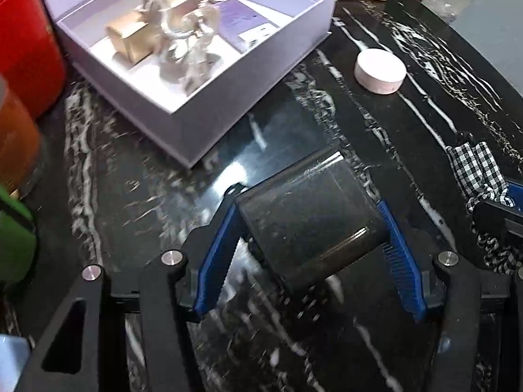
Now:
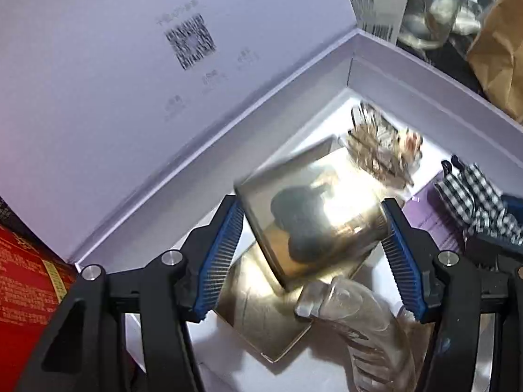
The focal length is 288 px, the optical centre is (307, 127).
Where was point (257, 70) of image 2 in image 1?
out of view
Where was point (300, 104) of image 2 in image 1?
out of view
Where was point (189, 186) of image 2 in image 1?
[112, 1]
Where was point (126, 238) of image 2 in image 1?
[82, 17]
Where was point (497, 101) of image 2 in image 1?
out of view
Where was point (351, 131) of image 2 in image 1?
out of view
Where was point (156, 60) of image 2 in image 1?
out of view
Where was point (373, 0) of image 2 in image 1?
out of view
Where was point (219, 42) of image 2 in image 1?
out of view
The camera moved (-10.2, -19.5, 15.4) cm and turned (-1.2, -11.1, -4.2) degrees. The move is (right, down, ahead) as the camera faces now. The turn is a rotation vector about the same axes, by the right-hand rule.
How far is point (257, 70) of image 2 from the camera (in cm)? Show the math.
In image 1: out of view, so can't triangulate
Depth: about 14.1 cm
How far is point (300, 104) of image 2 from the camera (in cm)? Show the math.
In image 1: out of view, so can't triangulate
Depth: about 18.0 cm
